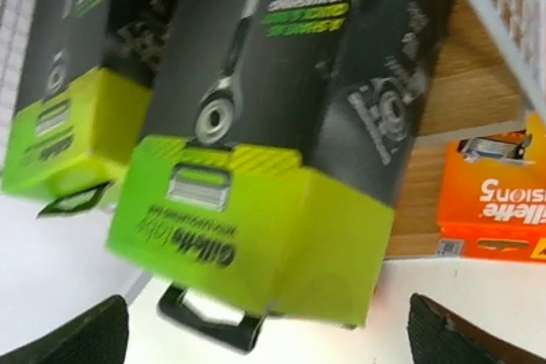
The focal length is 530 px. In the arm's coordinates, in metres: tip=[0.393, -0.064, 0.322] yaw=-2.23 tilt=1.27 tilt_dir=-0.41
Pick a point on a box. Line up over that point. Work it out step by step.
Box: pixel (513, 206)
Going straight down, the gripper lands at: (274, 310)
Offset right in the image ≈ 0.010 m
Offset up in the image ≈ 0.110 m
Image right, in the arm's axes = (cos(yaw), sin(yaw)) = (cos(-2.23), sin(-2.23)) = (-0.612, -0.790)
Image up, in the arm's axes = (-sin(yaw), cos(yaw)) = (0.790, -0.612)
Move = offset right · image right + offset up · image up = 0.010 · (-0.612, -0.790) + 0.110 · (0.790, -0.612) = (0.081, -0.075) m
New position = tip + move = (0.393, -0.064) + (0.081, -0.075) = (0.474, -0.139) m
Distance to move = √(0.081² + (-0.075)²) = 0.110 m
Lined up to begin with (within 0.02 m)? 0.110 ≥ 0.02, so no
